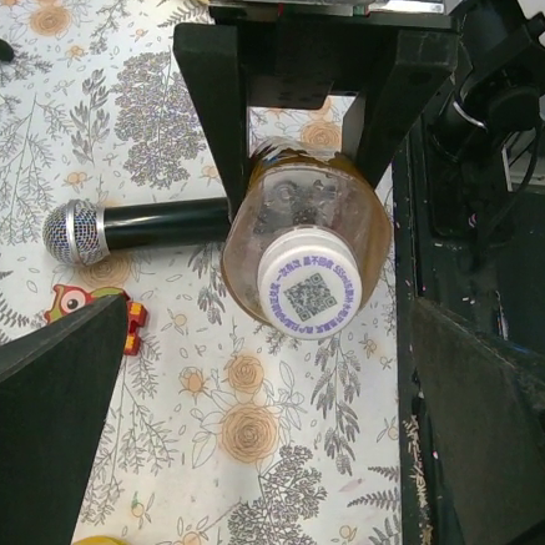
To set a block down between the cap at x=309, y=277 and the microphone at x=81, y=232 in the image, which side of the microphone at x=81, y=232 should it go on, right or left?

right

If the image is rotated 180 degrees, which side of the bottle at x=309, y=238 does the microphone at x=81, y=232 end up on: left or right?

right

